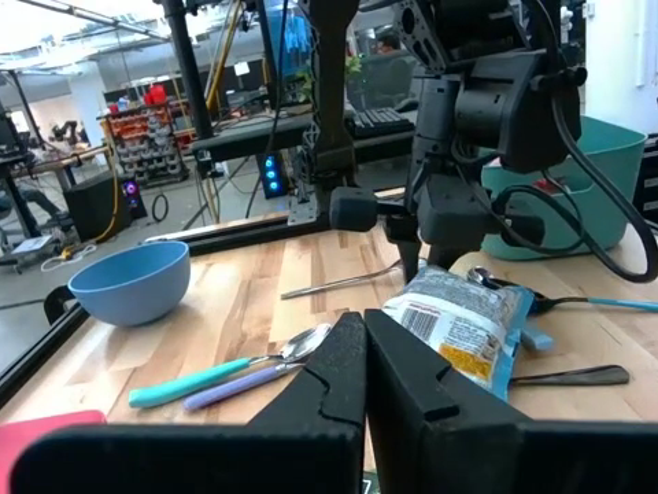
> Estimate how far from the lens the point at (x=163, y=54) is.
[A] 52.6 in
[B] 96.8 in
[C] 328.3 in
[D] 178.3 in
D
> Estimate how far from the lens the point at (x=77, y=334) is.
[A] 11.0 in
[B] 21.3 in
B
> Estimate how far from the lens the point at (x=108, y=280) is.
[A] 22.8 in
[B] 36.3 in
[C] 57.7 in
A
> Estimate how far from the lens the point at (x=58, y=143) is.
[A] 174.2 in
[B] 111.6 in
A
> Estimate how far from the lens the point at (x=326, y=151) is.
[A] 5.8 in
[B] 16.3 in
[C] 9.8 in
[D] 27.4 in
D
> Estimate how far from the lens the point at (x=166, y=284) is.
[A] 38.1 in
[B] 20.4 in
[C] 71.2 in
B
